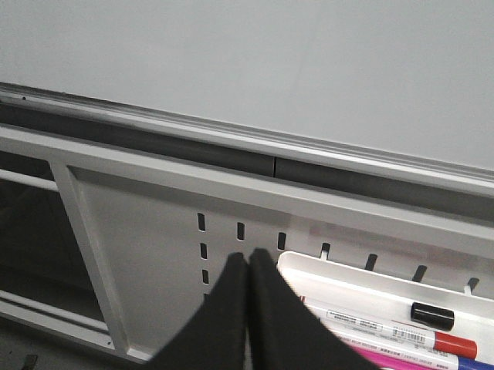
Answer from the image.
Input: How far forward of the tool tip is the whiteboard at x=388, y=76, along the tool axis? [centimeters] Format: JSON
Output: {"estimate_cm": 13.9}
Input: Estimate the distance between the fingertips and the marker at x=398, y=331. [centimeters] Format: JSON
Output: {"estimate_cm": 24.7}
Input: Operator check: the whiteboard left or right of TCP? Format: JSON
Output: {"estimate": "right"}
